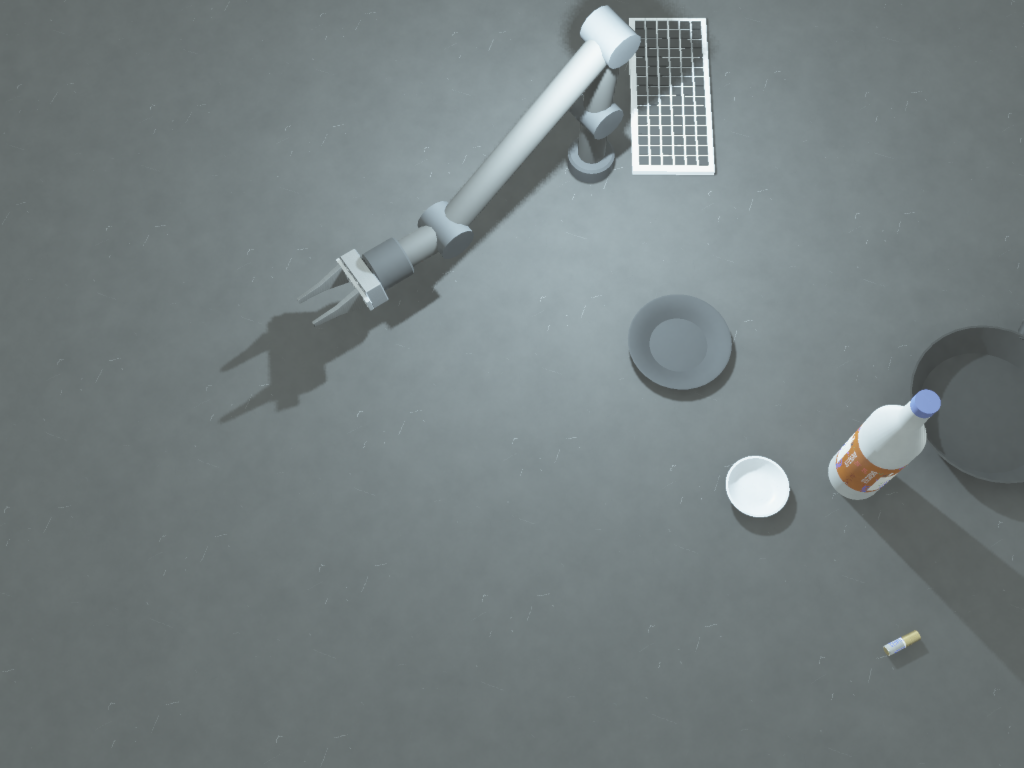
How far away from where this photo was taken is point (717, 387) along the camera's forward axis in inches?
63.37

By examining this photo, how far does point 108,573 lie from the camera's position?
4.979 feet

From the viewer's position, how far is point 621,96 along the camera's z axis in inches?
70.75

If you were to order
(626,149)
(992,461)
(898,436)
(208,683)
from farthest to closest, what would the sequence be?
(626,149) → (992,461) → (208,683) → (898,436)

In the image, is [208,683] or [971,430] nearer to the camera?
[208,683]

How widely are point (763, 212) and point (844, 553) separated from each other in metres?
0.549

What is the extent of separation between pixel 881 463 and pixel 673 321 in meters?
0.392

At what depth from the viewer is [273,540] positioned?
60.33 inches

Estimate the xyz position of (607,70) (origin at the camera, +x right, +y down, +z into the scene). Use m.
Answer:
(0.132, -0.433, 1.501)

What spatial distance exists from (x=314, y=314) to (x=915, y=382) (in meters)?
0.896

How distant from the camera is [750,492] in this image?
154.7 cm

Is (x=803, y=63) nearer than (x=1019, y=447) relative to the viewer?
No

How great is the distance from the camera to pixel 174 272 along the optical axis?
1687 millimetres

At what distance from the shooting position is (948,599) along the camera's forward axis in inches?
58.81

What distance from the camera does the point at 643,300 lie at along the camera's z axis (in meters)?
1.662

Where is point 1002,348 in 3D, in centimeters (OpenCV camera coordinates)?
(72.6, -5.3, 160.8)

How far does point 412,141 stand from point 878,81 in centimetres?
77.8
